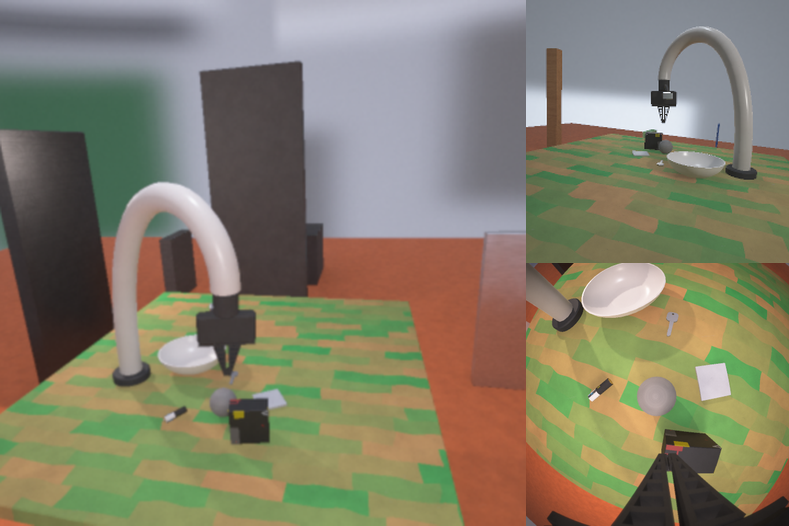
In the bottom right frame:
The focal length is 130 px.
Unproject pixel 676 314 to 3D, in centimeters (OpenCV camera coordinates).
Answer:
(3.6, -15.1, 21.1)

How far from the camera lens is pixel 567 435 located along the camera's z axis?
0.725 feet

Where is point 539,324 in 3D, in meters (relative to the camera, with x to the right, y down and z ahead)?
(-0.352, -0.210, 0.229)

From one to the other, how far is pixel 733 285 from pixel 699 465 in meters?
0.407

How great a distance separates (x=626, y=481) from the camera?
216mm

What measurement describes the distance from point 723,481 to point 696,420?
16.0 cm

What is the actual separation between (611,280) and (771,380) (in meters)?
0.428

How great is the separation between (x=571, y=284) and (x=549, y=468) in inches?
62.68

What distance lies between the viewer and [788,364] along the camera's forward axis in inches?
8.02

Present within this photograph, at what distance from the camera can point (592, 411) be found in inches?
8.62

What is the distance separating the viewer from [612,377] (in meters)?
0.218

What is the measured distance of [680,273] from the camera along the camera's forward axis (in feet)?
0.707

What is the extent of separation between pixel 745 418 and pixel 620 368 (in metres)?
0.252

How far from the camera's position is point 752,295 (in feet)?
0.683

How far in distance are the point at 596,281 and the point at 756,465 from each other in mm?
555

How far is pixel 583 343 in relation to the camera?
22.1 centimetres

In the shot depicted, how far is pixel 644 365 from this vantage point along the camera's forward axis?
21.6cm

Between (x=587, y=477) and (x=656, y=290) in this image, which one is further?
(x=587, y=477)

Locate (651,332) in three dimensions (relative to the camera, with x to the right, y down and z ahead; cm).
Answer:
(-1.1, -11.2, 21.6)
